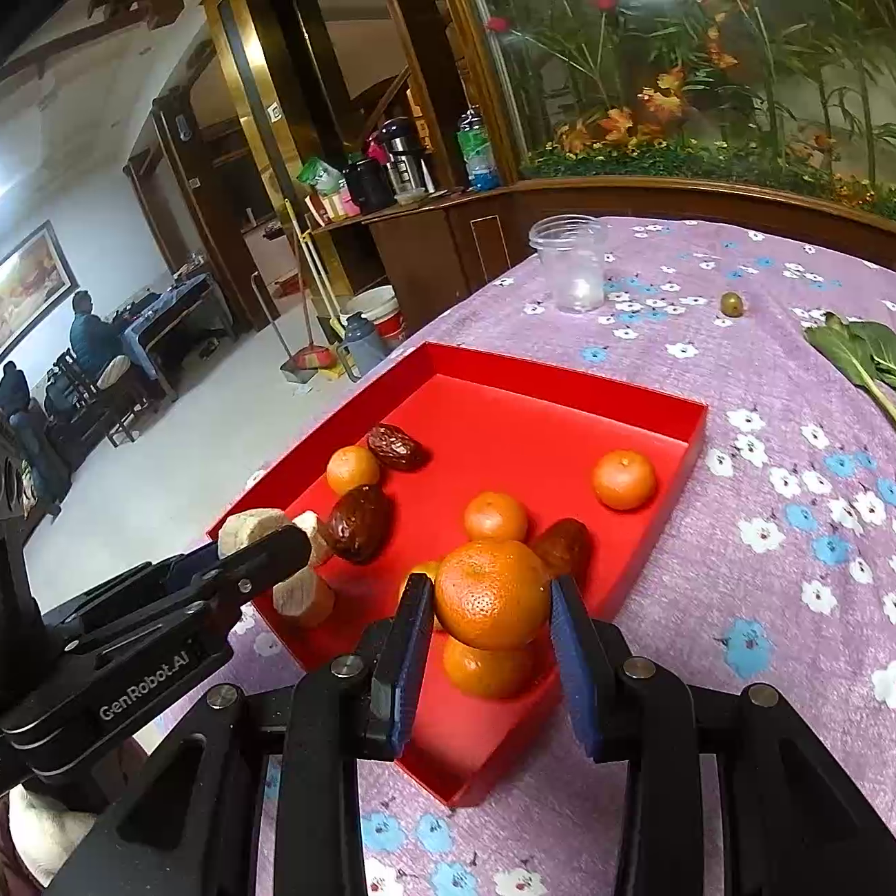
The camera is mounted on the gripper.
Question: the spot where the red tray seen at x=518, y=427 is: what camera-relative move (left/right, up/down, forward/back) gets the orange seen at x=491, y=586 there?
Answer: Right by 2.0 centimetres, up by 6.1 centimetres and forward by 17.9 centimetres

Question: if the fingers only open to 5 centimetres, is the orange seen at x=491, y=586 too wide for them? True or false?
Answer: False

